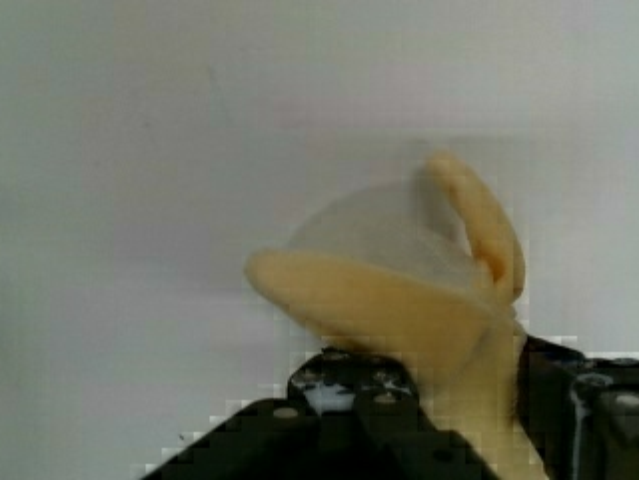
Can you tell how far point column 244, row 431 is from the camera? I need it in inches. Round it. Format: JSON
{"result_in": 4}
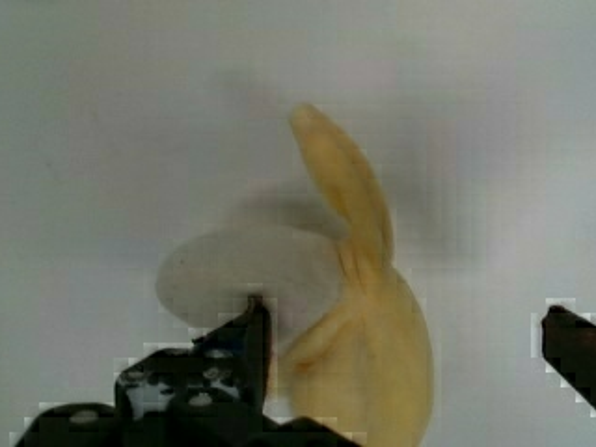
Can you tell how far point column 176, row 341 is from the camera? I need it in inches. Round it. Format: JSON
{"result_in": 8}
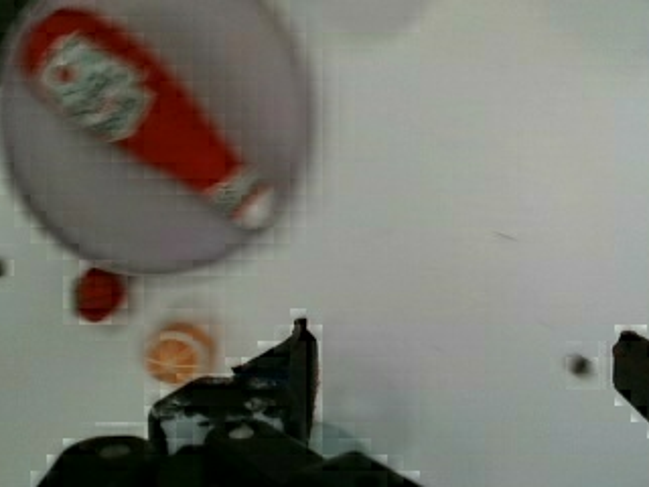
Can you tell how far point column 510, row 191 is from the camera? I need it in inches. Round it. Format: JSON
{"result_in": 20}
